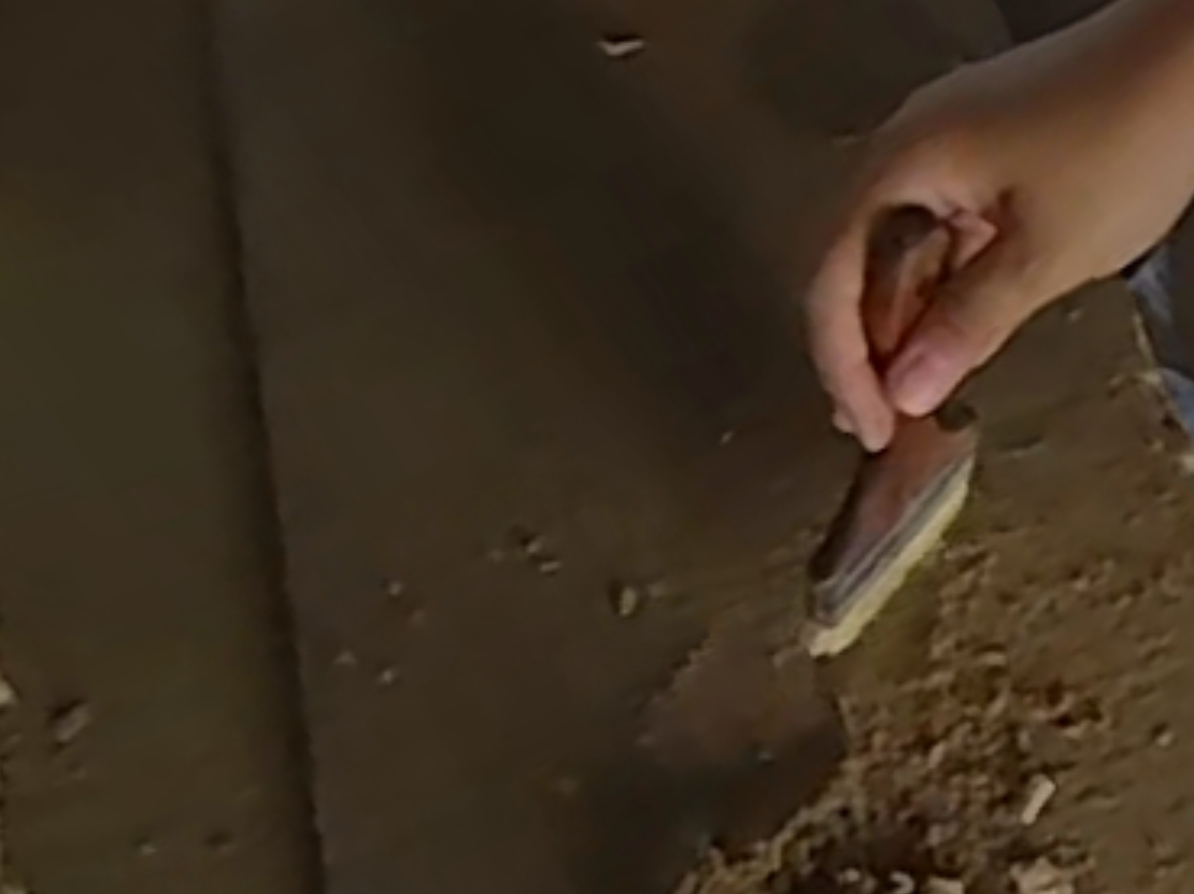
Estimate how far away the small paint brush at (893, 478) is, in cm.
53.0
